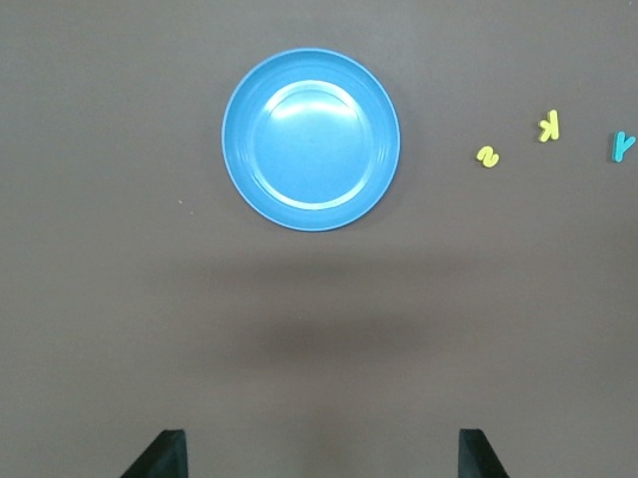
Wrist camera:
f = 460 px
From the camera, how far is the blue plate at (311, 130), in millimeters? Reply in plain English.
Somewhere near 524 millimeters.
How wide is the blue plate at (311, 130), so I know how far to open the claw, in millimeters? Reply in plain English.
Maybe 198 millimeters.
